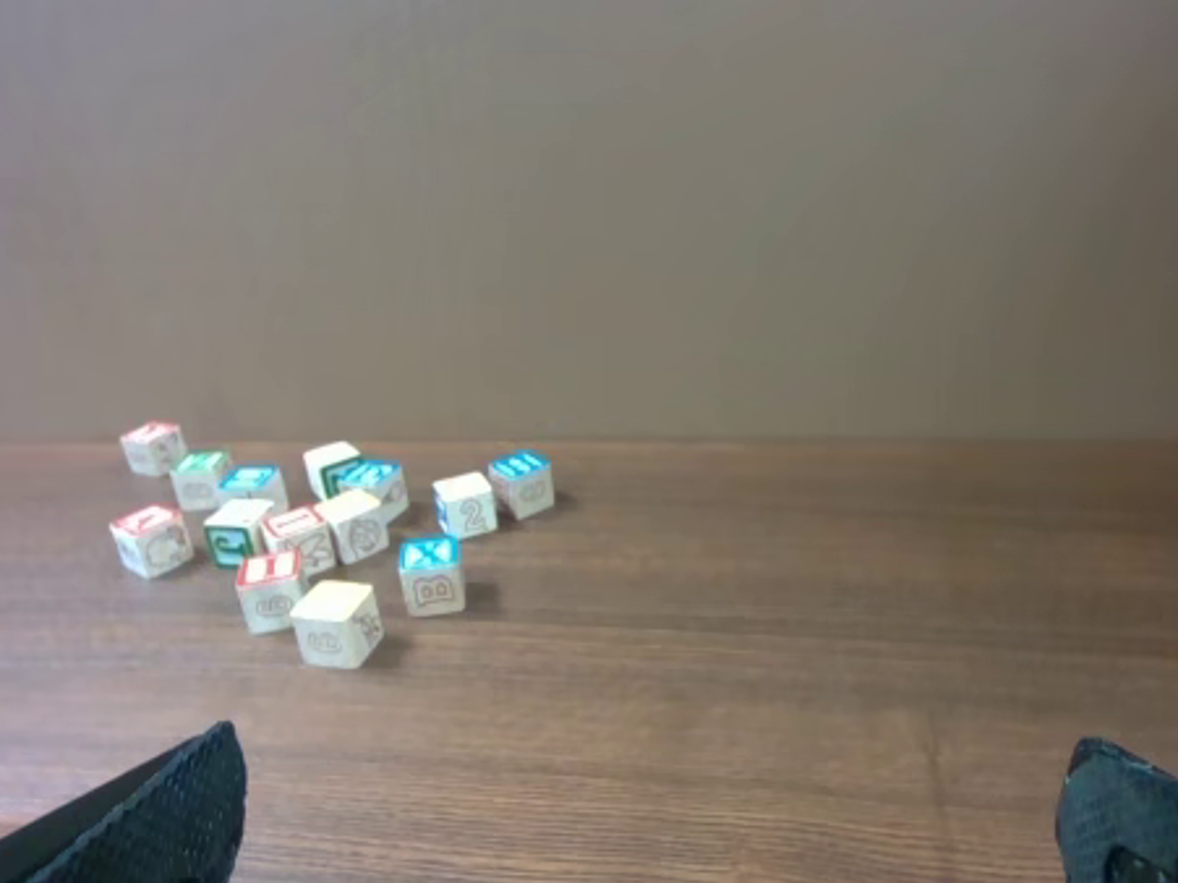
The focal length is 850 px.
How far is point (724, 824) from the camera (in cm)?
31.2
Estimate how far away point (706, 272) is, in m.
0.576
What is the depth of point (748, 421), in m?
0.621
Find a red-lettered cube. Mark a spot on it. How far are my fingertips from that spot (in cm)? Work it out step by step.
Where the fingertips would meet: pixel (650, 779), depth ≈ 9.5 cm
Red-lettered cube: pixel (270, 576), depth ≈ 43.6 cm
Ahead = object depth - fingertip depth = 43.6 - 9.5 = 34.1 cm
Right of the fingertips ≈ -19.7 cm
Down from the fingertips ≈ 2.1 cm
Total distance = √(ahead² + right² + down²) = √(34.1² + (-19.7)² + 2.1²) = 39.4 cm
